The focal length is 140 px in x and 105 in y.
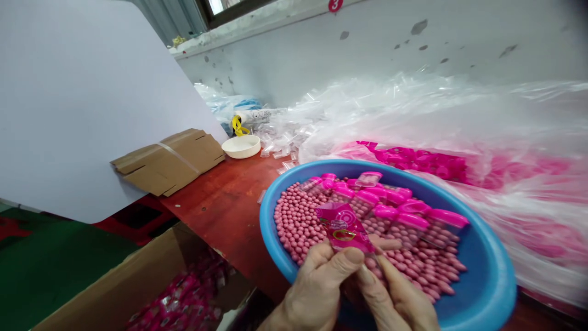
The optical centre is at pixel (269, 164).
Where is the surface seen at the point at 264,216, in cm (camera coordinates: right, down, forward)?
(-0.9, 12.7, 26.7)

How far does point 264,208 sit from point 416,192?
29.2cm

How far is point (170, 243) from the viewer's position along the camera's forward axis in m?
0.514

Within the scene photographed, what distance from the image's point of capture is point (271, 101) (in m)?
0.911

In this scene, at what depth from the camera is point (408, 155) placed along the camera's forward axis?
0.387 meters

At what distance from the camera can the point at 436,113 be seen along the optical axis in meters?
0.268

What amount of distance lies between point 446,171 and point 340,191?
0.921 feet

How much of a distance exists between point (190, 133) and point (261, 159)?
279 mm

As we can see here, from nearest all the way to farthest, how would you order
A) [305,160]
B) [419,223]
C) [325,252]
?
[325,252] → [419,223] → [305,160]

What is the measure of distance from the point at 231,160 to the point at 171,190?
0.258m

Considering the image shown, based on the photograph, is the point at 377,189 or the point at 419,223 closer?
the point at 419,223

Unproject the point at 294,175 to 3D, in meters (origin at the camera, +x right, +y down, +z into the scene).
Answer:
(0.060, 0.034, 0.341)

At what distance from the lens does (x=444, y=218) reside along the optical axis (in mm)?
227

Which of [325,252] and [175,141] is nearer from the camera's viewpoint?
[325,252]

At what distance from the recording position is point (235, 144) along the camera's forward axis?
2.193 feet

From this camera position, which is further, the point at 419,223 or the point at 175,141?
the point at 175,141

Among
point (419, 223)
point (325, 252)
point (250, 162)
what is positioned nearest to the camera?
point (325, 252)

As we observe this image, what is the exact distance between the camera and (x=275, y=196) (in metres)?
0.314

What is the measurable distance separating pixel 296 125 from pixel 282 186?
392 mm

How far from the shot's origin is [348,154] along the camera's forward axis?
0.377 m

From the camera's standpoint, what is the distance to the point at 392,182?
0.985ft

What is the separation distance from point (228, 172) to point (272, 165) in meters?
0.176

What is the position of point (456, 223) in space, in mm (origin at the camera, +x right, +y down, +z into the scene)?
(279, 116, 215)
